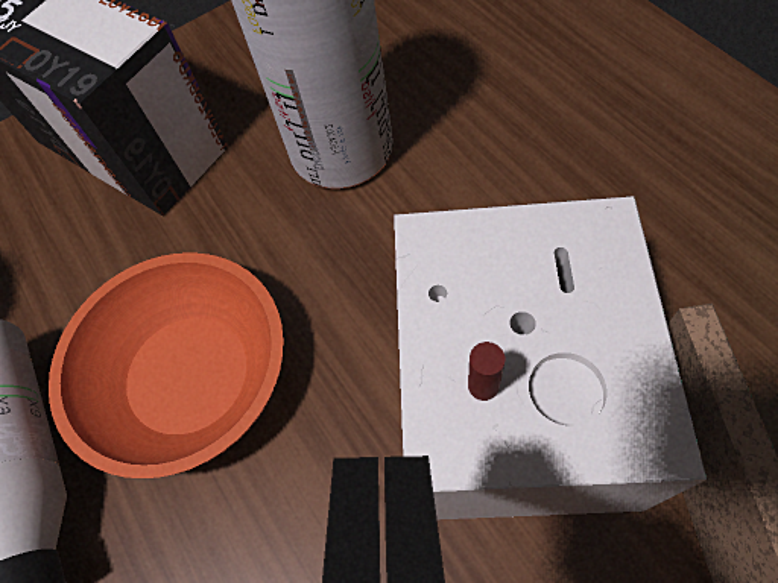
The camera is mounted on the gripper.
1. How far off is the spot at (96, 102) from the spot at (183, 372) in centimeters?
11.6 cm
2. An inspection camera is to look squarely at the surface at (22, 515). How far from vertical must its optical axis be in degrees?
54°
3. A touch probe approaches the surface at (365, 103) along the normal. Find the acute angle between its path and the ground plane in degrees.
0°
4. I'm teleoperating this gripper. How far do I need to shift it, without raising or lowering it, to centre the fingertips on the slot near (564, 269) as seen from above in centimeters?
9.7 cm
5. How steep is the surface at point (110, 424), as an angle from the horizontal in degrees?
47°
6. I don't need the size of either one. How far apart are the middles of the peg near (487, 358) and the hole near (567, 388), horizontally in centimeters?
2.5 cm
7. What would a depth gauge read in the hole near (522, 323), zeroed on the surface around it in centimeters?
1.6 cm
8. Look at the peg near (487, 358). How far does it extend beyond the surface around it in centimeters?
2.3 cm
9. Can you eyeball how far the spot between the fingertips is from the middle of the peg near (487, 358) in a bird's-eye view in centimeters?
4.8 cm
